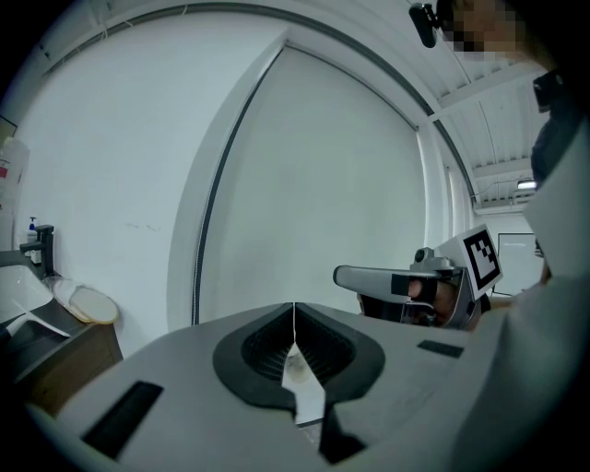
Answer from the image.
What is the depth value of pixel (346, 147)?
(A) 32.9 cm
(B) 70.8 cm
(B)
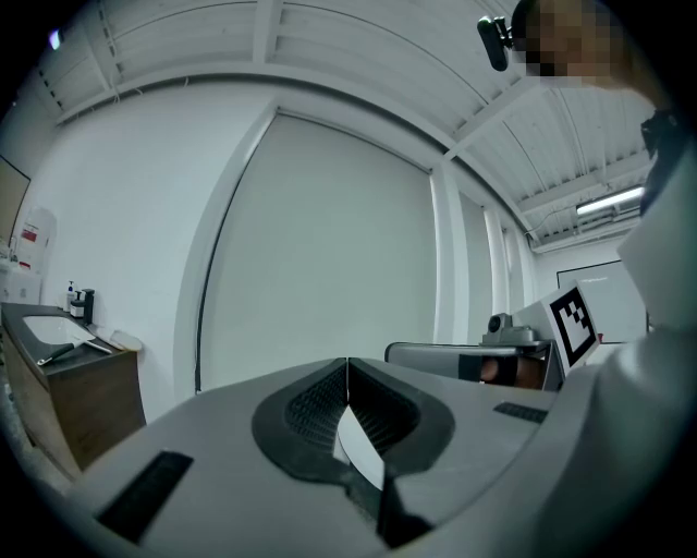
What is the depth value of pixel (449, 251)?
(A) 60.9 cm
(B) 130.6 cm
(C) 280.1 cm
(B)
